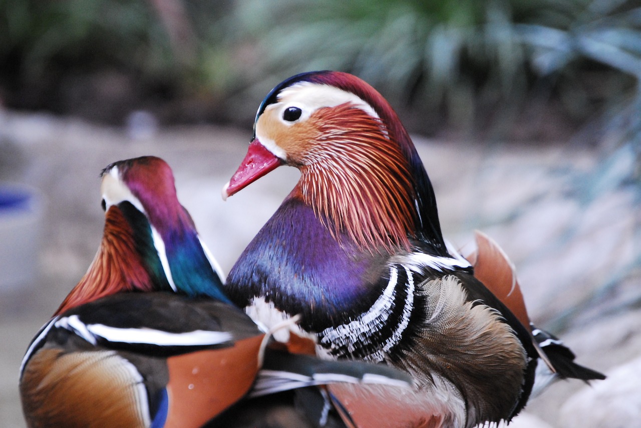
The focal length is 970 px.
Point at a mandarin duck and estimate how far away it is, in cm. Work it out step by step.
Location: (373, 260)
Endpoints: (266, 96), (481, 421)
Apparent size = sqrt((481 - 266)^2 + (421 - 96)^2) = 390 px
Real size: about 20.0 cm
Distance = focal length * real size / apparent size = 970 * 20.0 / 390 = 49.7 cm
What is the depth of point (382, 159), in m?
0.506
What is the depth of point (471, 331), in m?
0.491
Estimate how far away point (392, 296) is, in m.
0.478
